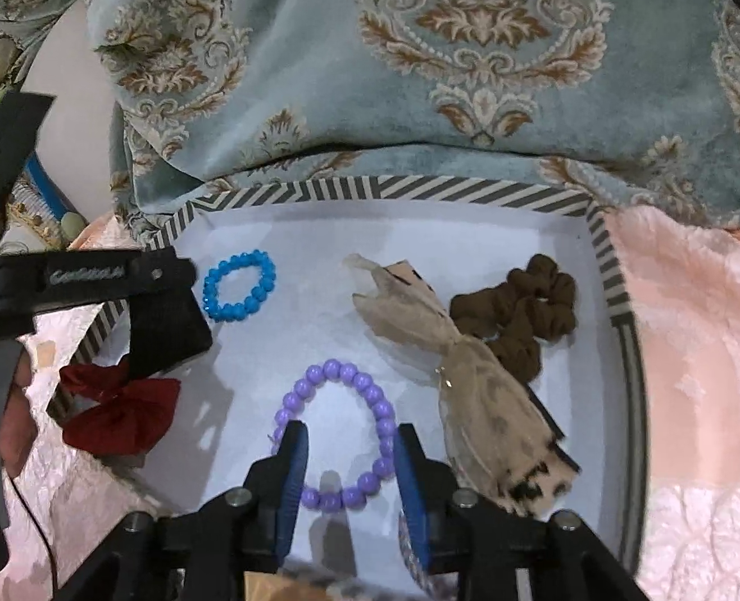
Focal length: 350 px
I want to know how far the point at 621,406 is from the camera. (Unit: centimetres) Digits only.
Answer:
11.3
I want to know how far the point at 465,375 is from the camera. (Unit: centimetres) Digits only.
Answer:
12.4
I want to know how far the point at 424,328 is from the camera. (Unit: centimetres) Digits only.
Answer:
14.6
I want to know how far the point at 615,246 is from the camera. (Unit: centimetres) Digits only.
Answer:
14.7
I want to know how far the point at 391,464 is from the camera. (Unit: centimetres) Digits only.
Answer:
13.2
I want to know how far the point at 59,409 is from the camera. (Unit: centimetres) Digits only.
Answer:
15.6
